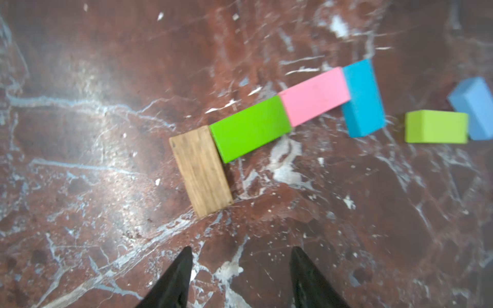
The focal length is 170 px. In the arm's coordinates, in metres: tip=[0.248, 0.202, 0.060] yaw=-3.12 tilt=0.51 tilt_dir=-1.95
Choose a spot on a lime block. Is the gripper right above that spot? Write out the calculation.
Lime block: pixel (436, 126)
Going straight down, the gripper lands at: (228, 218)
Error right in the picture: about 0.207 m
Error up in the picture: about 0.079 m
Picture right, in the arm's axes = (cos(yaw), sin(yaw)) = (cos(-3.12), sin(-3.12)) = (-1.000, -0.022)
Picture up, in the arm's axes = (-sin(yaw), cos(yaw)) = (0.022, -1.000)
Move = error right * picture right + error up * picture up = 0.207 * (-1.000, -0.022) + 0.079 * (0.022, -1.000) = (-0.205, -0.084) m
New position = tip + move = (0.248, 0.202) + (-0.205, -0.084) = (0.043, 0.118) m
Length of the move = sqrt((-0.205)^2 + (-0.084)^2) = 0.222 m
Lined up (within 0.02 m)? 0.222 >= 0.02, so no
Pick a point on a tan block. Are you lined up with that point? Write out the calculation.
Tan block: pixel (201, 170)
Going straight down, the gripper lands at: (228, 218)
Error right in the picture: about -0.023 m
Error up in the picture: about 0.040 m
Picture right, in the arm's axes = (cos(yaw), sin(yaw)) = (cos(-3.12), sin(-3.12)) = (-1.000, -0.022)
Picture up, in the arm's axes = (-sin(yaw), cos(yaw)) = (0.022, -1.000)
Move = error right * picture right + error up * picture up = -0.023 * (-1.000, -0.022) + 0.040 * (0.022, -1.000) = (0.024, -0.039) m
New position = tip + move = (0.248, 0.202) + (0.024, -0.039) = (0.272, 0.163) m
Length of the move = sqrt(0.024^2 + (-0.039)^2) = 0.046 m
Lined up (within 0.02 m)? 0.046 >= 0.02, so no
